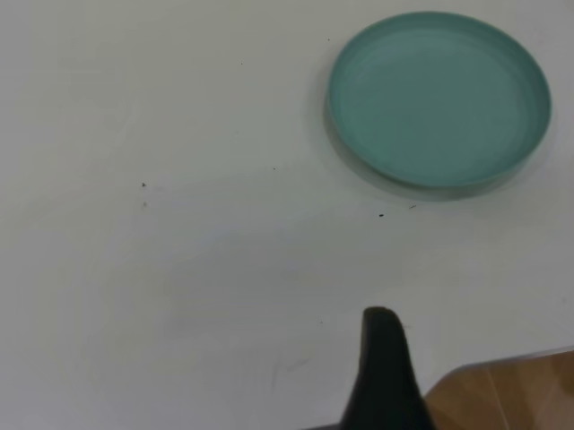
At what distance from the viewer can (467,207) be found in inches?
18.65

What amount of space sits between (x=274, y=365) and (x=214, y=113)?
24.7 centimetres

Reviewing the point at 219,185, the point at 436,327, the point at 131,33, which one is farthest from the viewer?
the point at 131,33

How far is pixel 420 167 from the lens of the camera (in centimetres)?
49.0

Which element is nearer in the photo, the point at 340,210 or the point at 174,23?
the point at 340,210

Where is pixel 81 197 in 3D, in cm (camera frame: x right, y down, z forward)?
(-18.8, -2.1, 49.2)

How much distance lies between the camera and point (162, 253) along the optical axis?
46.5cm

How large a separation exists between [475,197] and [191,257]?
249 mm

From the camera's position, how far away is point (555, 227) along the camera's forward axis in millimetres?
462

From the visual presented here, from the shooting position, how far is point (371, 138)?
50.5 cm

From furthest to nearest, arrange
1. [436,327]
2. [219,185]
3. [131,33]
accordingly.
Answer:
[131,33] > [219,185] > [436,327]

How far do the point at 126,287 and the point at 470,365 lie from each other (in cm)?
27.7

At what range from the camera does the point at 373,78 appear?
21.06 inches

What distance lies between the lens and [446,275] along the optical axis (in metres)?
0.45

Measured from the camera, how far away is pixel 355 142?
500mm

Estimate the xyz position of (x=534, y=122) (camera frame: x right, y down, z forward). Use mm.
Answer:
(221, -91, 507)

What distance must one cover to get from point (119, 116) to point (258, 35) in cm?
16.5

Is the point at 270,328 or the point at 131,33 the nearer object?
the point at 270,328

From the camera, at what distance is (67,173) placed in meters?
0.50

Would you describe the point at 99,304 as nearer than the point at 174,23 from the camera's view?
Yes

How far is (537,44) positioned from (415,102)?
0.14 meters

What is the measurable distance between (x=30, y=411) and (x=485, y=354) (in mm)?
343

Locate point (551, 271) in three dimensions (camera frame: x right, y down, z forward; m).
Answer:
(0.207, 0.041, 0.446)
